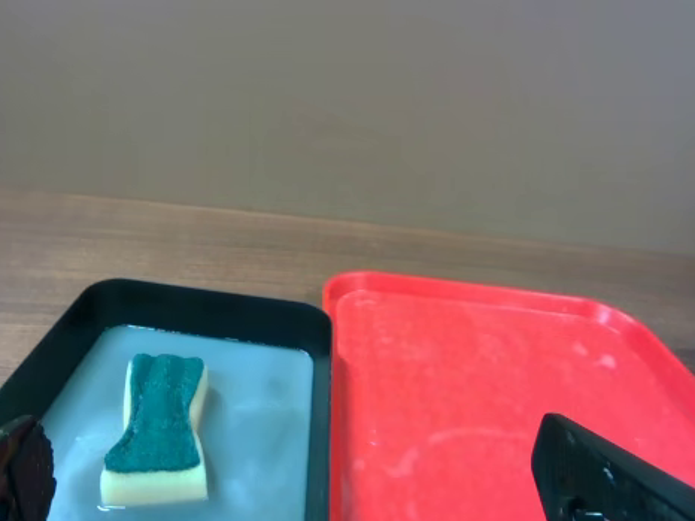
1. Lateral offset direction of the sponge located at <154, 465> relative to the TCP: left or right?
left
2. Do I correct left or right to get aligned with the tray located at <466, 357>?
right
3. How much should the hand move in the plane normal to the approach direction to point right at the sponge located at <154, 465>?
left: 72 mm; down: 130 mm
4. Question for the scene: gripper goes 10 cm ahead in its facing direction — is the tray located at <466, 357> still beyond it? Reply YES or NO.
YES
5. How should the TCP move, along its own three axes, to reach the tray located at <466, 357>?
right: 145 mm; down: 172 mm; forward: 261 mm
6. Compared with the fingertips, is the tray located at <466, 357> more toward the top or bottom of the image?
top
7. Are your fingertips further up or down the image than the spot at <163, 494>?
up
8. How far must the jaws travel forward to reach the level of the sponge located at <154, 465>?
110 mm
